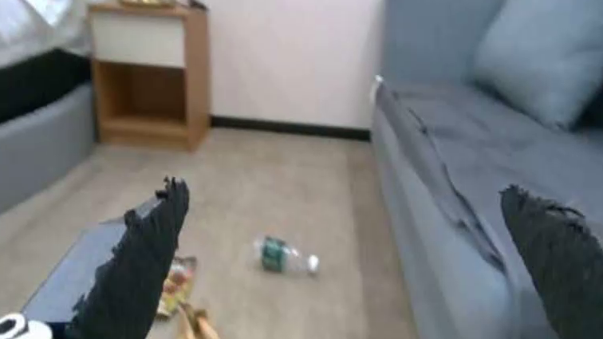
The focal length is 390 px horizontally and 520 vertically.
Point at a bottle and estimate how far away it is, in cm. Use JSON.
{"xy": [276, 257], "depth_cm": 101.9}
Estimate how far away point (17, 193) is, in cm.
118.3
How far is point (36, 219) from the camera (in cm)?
113.4
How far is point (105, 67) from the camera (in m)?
1.619
